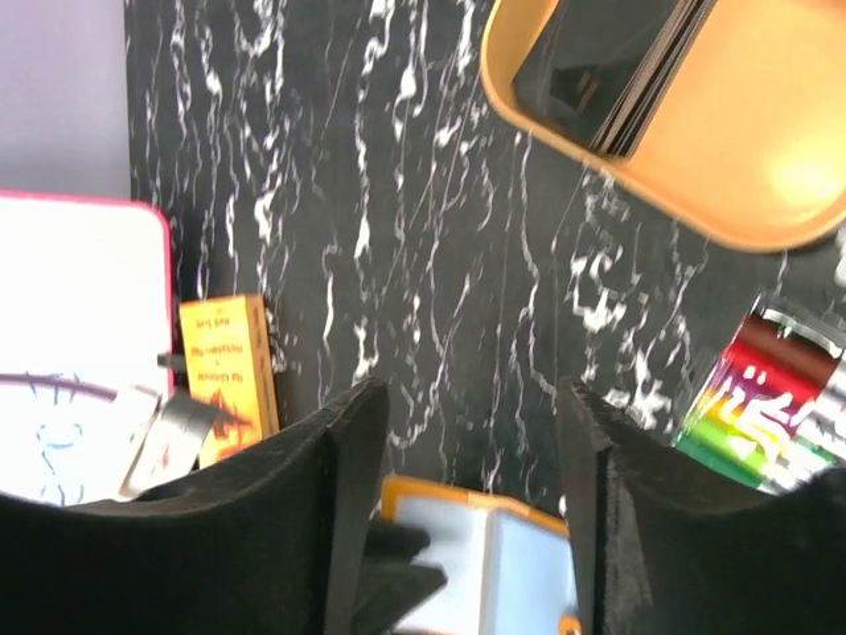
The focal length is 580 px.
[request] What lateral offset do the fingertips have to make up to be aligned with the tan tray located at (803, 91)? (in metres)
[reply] right by 0.138
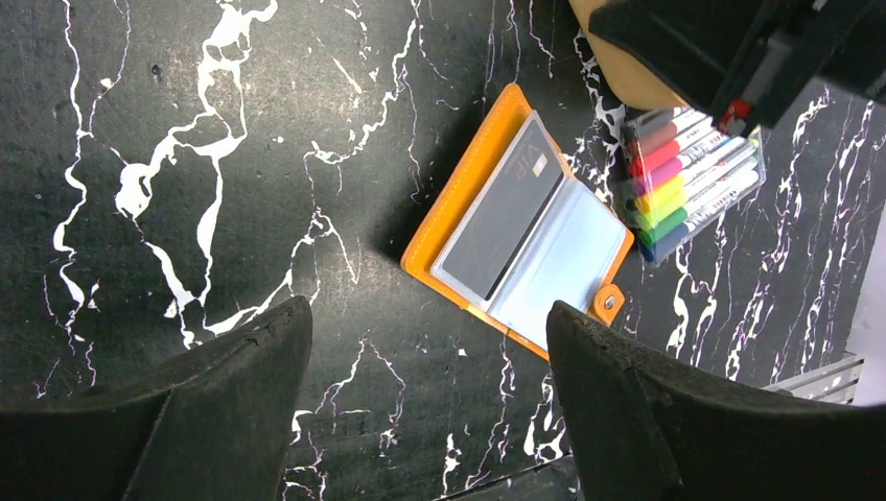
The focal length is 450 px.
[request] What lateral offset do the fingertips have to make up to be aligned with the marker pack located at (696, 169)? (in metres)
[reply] right by 0.179
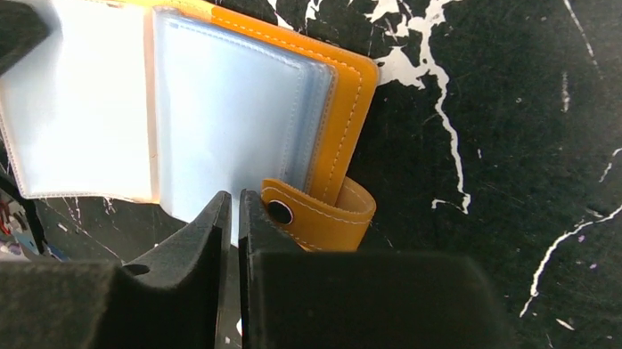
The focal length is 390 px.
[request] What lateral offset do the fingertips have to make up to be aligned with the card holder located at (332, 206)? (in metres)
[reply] right by 0.034
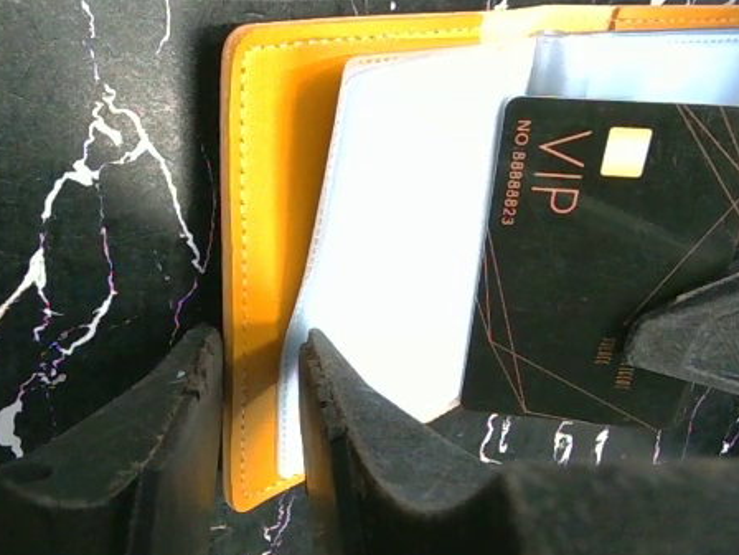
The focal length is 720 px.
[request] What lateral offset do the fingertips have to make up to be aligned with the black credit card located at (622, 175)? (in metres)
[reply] right by 0.080
